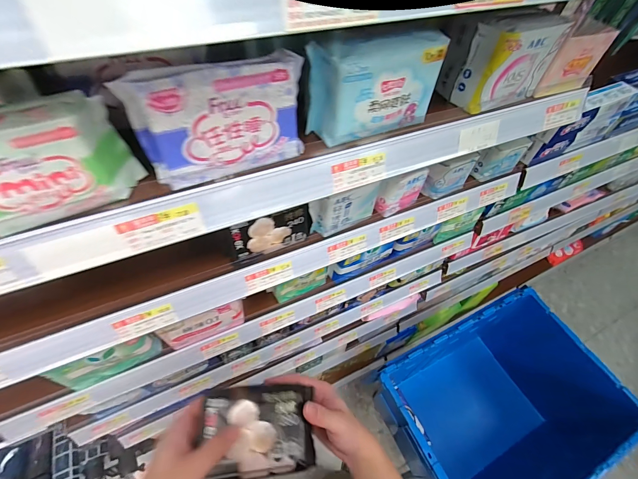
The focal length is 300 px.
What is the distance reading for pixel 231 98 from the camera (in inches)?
8.48

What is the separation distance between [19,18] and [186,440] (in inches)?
14.90

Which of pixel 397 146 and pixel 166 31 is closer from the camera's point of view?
pixel 166 31

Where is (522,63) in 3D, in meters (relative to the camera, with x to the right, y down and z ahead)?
(0.216, -0.187, 0.317)

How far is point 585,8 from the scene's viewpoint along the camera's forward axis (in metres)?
0.418

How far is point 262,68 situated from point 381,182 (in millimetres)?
224

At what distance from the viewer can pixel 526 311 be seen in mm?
1013

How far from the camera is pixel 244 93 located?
0.713ft

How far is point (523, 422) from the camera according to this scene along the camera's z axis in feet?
3.823

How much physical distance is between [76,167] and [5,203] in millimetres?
49

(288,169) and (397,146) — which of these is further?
(397,146)

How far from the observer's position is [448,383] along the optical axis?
57.79 inches

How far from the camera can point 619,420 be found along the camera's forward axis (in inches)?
33.36

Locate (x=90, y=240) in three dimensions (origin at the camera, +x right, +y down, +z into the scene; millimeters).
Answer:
(-180, 1, 235)

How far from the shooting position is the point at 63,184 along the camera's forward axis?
0.663 feet

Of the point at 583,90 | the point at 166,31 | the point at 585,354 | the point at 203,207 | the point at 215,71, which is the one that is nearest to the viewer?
the point at 166,31

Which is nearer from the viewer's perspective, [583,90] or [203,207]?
[203,207]

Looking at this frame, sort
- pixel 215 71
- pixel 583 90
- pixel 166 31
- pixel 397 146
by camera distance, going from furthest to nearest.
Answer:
pixel 583 90 > pixel 397 146 > pixel 215 71 > pixel 166 31

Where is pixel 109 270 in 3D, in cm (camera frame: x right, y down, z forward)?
(-25.9, 3.8, 36.9)

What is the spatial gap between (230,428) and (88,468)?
724mm

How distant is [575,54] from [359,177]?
0.305m

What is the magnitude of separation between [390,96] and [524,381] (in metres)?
1.277

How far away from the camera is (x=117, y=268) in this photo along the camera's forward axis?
14.65 inches
